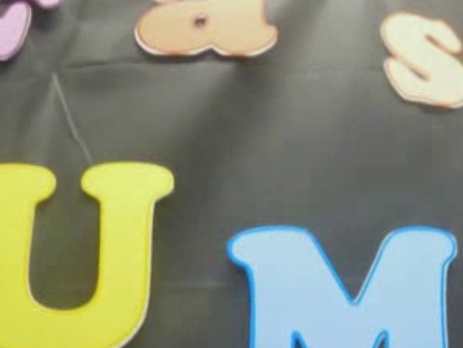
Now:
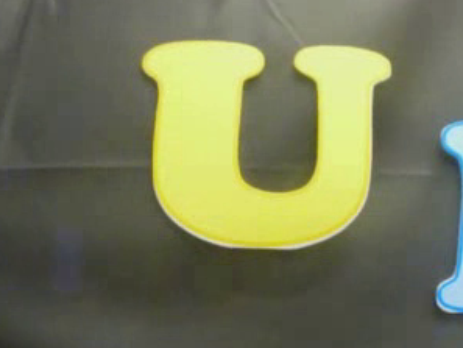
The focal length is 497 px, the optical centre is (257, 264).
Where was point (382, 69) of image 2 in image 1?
[165, 184]
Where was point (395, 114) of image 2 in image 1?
[185, 225]
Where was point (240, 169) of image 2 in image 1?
[31, 289]
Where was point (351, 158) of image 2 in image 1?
[130, 276]
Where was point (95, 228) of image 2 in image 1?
out of view
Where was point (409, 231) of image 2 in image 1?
[202, 341]
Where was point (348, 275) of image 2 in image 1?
out of view
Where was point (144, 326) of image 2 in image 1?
out of view
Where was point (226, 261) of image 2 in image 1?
out of view
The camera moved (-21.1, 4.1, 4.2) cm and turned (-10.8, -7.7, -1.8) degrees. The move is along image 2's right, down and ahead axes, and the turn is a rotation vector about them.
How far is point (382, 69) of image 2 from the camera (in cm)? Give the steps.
Same point in image 1: (165, 184)
Lens distortion: too large to triangulate
Estimated depth ≈ 65.6 cm
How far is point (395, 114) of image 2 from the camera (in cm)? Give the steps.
Same point in image 1: (185, 225)
Lens distortion: too large to triangulate
Estimated depth ≈ 66.5 cm
